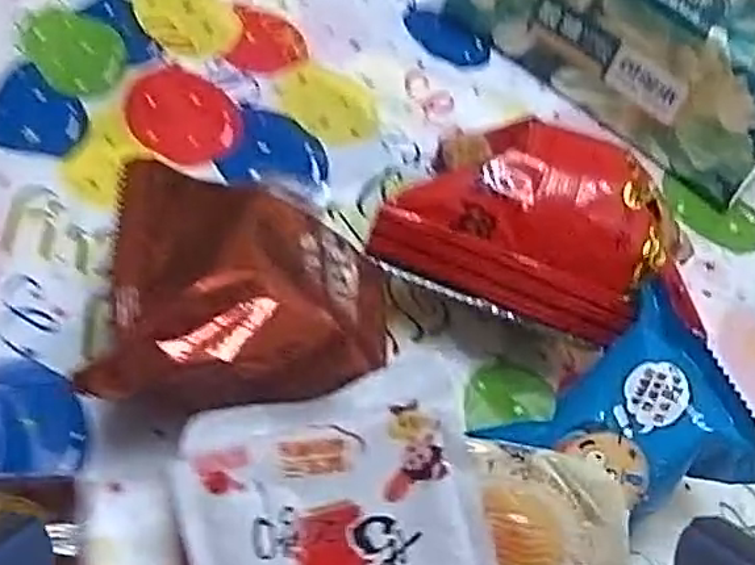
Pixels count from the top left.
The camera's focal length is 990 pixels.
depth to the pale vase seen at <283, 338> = Not found.
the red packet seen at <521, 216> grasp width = 80 mm.
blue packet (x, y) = <642, 402>
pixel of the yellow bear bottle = Not visible.
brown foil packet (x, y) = <232, 294>
